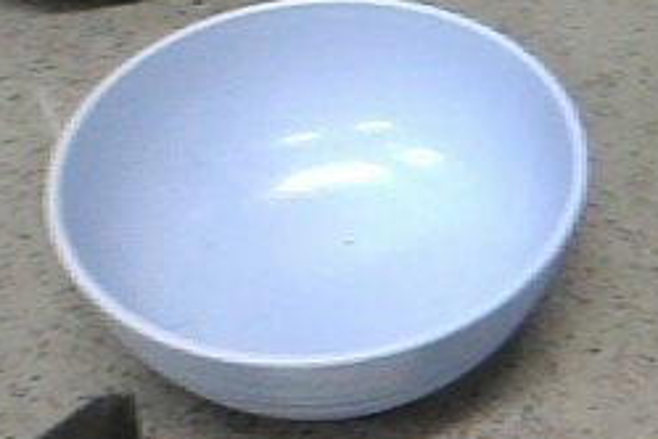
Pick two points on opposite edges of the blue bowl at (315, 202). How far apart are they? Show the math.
Physical size ≈ 12.8 cm
Opposite edges: (46, 208), (580, 208)
Size in pixels = 580 - 46 = 534 px
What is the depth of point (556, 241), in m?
0.306
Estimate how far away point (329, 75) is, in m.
0.381
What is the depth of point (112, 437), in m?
0.100
